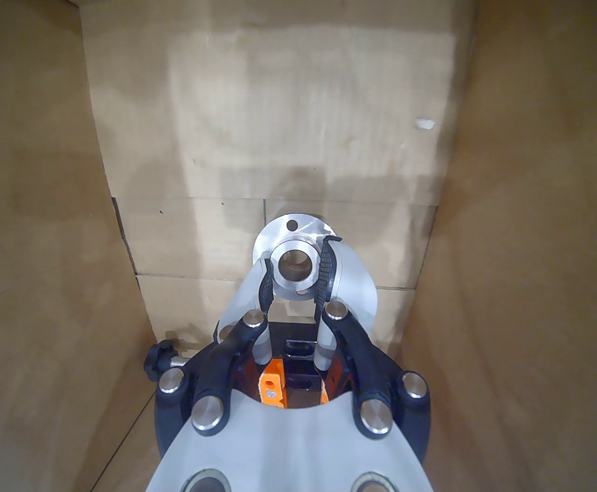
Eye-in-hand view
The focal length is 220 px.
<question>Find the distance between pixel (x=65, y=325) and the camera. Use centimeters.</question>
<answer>Around 13.0 cm</answer>
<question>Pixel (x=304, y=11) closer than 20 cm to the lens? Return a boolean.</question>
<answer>True</answer>
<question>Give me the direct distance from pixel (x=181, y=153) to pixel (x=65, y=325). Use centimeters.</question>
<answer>Around 12.5 cm</answer>
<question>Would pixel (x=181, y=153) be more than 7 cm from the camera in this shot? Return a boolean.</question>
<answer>True</answer>
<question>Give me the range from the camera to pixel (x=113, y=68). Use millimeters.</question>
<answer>Around 123 mm</answer>
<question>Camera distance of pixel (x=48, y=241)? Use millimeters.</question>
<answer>Around 119 mm</answer>
